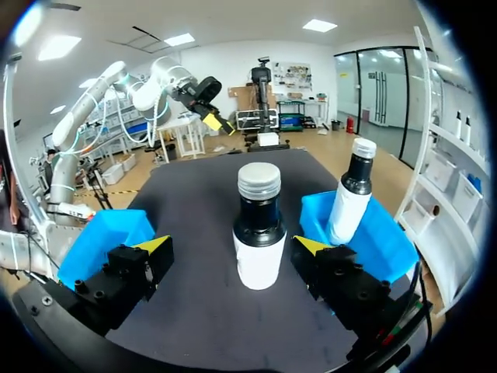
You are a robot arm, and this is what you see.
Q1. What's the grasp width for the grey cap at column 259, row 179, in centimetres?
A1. 3.8 centimetres

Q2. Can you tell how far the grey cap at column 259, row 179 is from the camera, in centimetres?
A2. 13.9 centimetres

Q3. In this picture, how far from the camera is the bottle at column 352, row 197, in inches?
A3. 8.2 inches

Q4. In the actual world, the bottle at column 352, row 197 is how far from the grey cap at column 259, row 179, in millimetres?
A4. 174 millimetres

